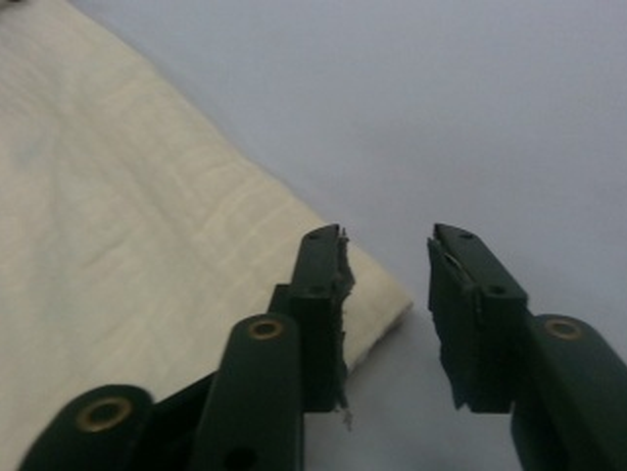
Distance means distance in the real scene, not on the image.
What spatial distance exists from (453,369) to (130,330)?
0.108 metres

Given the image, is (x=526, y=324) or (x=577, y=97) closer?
(x=526, y=324)

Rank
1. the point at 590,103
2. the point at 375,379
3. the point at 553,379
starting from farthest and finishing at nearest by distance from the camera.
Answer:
1. the point at 590,103
2. the point at 375,379
3. the point at 553,379

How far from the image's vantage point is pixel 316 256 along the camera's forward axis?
0.088 m

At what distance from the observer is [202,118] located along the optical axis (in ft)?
0.637

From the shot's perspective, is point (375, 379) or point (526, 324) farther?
point (375, 379)

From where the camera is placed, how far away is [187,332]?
13.0 cm

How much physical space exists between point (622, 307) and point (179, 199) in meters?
0.155

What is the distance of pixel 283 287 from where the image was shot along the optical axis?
8.7 centimetres

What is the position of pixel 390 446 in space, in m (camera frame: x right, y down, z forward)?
(0.021, 0.057, 0.113)

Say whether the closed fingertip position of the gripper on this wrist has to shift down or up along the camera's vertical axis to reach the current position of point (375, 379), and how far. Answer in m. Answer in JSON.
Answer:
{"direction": "down", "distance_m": 0.035}

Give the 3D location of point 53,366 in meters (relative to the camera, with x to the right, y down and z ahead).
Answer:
(-0.082, 0.041, 0.142)

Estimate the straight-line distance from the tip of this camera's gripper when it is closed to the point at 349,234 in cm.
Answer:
3.9

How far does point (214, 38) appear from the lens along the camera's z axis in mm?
231

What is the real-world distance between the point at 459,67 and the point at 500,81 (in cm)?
2.0

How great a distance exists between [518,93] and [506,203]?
0.057 meters

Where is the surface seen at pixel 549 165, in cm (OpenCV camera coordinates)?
(8.6, -2.5, 14.8)

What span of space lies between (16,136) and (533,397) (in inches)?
9.33

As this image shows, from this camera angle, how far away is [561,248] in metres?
0.131

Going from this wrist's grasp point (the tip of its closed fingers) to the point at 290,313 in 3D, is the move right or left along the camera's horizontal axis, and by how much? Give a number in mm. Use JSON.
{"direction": "left", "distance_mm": 22}

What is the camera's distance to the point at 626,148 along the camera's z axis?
146 millimetres

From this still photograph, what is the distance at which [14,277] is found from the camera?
166mm

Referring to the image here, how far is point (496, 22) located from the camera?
0.195 meters

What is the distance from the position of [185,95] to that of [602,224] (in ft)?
0.611

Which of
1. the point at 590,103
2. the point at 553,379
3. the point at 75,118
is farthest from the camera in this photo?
the point at 75,118

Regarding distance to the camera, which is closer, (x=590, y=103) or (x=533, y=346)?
(x=533, y=346)

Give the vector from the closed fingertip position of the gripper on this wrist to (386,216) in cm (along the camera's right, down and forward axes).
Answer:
(0.8, -1.3, 3.9)
